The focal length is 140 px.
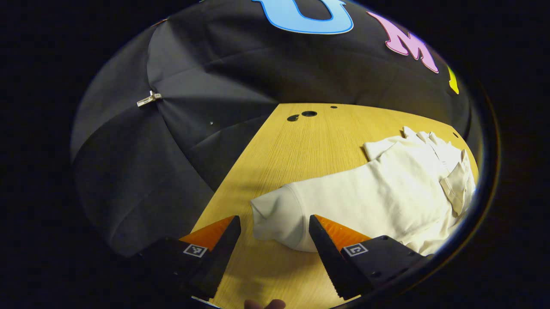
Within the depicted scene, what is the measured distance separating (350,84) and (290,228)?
0.552 m

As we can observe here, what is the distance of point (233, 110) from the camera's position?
1.704 feet

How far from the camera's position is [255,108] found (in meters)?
0.543

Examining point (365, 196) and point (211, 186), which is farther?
point (211, 186)

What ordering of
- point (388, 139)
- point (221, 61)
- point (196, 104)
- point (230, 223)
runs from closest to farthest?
point (230, 223), point (388, 139), point (221, 61), point (196, 104)

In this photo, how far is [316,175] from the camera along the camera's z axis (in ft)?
0.678

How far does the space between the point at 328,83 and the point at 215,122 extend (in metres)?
0.485

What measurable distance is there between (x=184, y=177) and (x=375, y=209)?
0.632m

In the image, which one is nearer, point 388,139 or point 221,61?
point 388,139

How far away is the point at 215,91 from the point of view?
45.5cm

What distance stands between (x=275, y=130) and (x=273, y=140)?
54 millimetres

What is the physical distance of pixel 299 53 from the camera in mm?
334

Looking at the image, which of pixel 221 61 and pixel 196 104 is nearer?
pixel 221 61

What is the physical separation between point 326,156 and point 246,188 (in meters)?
0.154

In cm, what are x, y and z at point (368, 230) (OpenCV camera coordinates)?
(11.5, 10.1, 11.4)

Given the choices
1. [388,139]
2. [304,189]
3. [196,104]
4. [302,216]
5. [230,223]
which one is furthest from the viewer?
[196,104]

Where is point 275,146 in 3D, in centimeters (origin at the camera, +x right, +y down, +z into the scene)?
(0.2, -2.5, 29.0)

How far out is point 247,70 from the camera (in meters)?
0.417

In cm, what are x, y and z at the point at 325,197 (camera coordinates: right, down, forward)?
(6.9, 6.1, 16.6)

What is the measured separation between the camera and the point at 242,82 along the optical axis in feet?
1.515

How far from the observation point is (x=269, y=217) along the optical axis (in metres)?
0.155

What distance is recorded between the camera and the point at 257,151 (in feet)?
0.930
